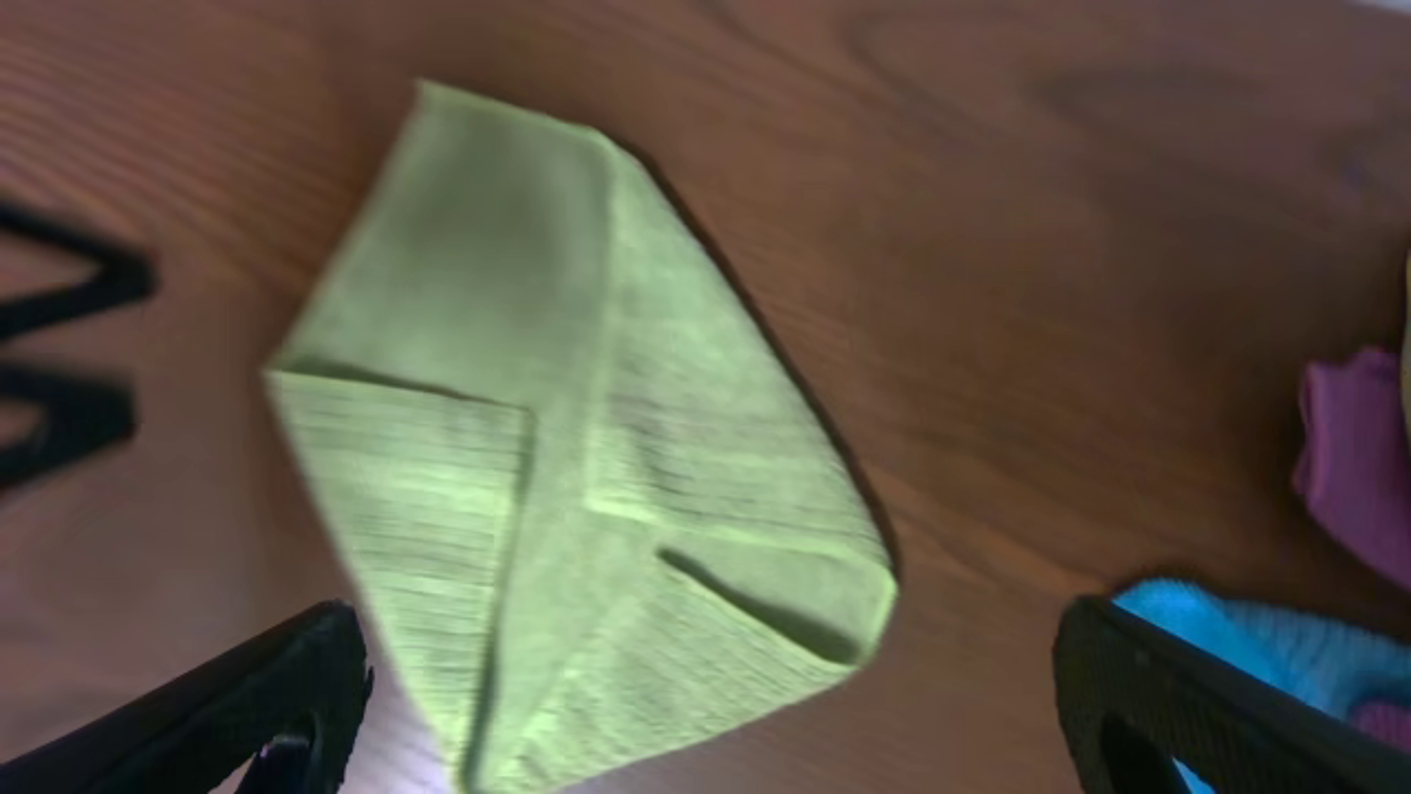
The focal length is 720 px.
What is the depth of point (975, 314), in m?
0.333
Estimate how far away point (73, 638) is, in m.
0.323
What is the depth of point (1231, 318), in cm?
32.5
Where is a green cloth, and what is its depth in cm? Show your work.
Position in the image: (580, 486)
Endpoints: (403, 134), (705, 738)
Size in pixels = sqrt((705 - 403)**2 + (738 - 134)**2) = 675 px
True size ~ 32.9 cm
Distance = focal length * true size / size in pixels = 720 * 32.9 / 675 = 35.1 cm
